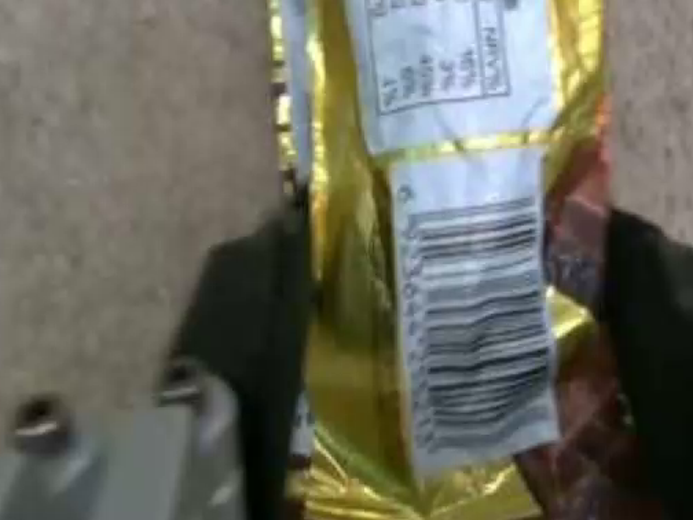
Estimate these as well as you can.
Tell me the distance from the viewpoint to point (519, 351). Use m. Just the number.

0.120

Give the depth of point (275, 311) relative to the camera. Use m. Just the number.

0.098

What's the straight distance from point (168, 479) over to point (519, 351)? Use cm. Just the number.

6.9

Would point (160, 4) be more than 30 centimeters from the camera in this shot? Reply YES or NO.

NO

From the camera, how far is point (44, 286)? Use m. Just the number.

0.123

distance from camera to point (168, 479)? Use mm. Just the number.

73

